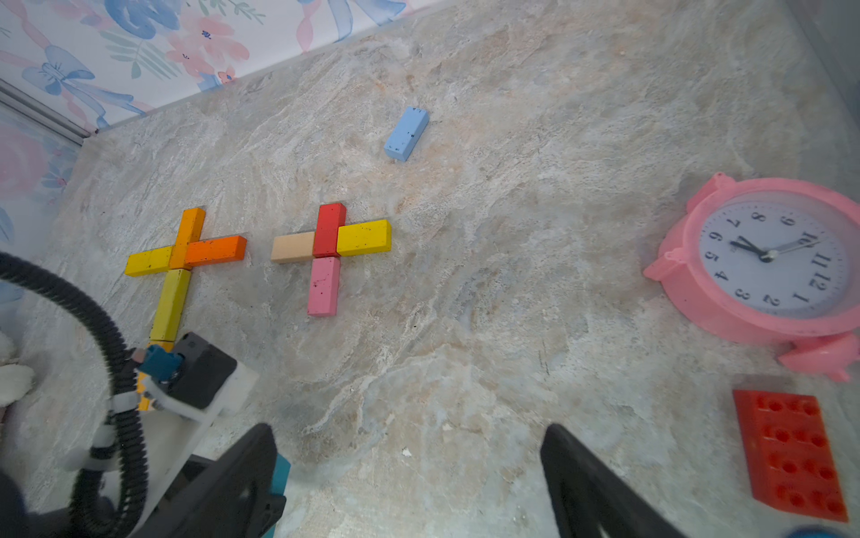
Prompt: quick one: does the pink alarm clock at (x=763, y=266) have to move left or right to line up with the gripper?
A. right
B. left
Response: B

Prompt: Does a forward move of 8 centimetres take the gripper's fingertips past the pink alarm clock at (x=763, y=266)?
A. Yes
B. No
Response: B

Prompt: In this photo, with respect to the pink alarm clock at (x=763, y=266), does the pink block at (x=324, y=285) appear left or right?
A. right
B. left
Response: B

